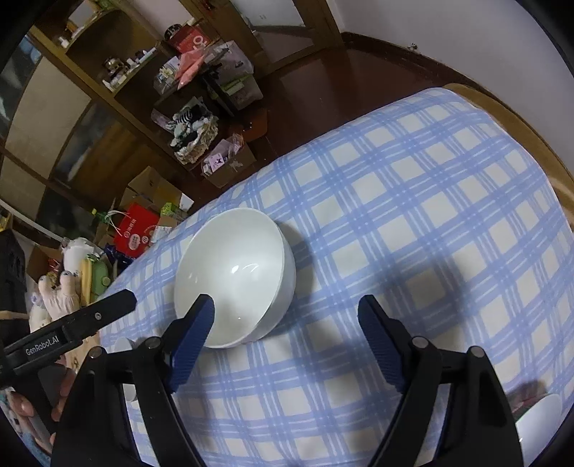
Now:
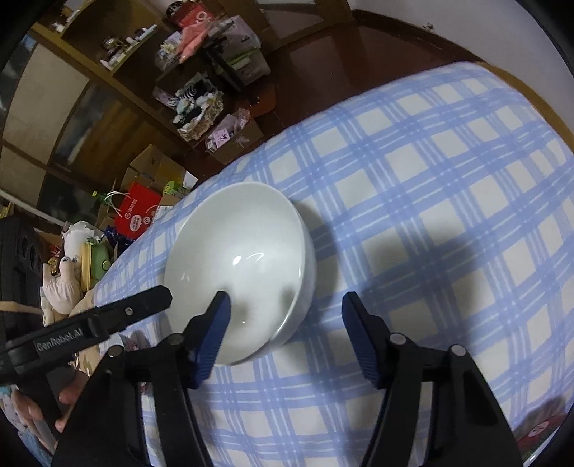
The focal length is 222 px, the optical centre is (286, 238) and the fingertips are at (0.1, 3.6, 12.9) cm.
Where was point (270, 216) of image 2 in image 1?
[259, 235]
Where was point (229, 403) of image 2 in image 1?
[227, 392]
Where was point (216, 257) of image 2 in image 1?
[218, 267]
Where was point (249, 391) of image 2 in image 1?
[244, 378]
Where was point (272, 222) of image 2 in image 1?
[261, 239]
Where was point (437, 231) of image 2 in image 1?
[392, 241]
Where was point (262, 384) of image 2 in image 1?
[256, 371]
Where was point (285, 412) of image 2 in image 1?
[275, 395]
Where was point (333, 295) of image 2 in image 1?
[310, 295]
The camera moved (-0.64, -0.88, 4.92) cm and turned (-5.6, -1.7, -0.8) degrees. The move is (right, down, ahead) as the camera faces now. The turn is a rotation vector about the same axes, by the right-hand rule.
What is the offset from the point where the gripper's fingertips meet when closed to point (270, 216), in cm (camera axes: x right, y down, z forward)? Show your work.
In image 1: (259, 235)
Lens distortion: small
With the camera's turn undone = (259, 235) rotated by (5.6, 1.7, 0.8) degrees = (266, 213)
Disparity in x = 266 - 270 = -4 px, too small to triangulate
Estimated depth ~ 16.5 cm
Right of the camera = (x - centre x) * depth / focal length = (270 - 286) * 16.5 / 222 = -1.2 cm
Down from the camera = (y - centre y) * depth / focal length = (216 - 238) * 16.5 / 222 = -1.6 cm
Offset = (right, down, depth) - fingertips = (-1.2, -1.6, 16.5) - (0.1, 3.6, 12.9) = (-1.3, -5.2, 3.6) cm
Is that point where the fingertips would close? no
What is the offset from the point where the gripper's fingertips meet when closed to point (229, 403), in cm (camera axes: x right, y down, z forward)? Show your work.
In image 1: (227, 392)
Lens distortion: too large to triangulate
Estimated depth ~ 16.3 cm
Right of the camera ~ -5.5 cm
Down from the camera ~ 15.8 cm
Offset = (right, down, depth) - fingertips = (-5.5, 15.8, 16.3) - (0.1, 3.6, 12.9) = (-5.6, 12.2, 3.4) cm
Is that point where the fingertips would close? no
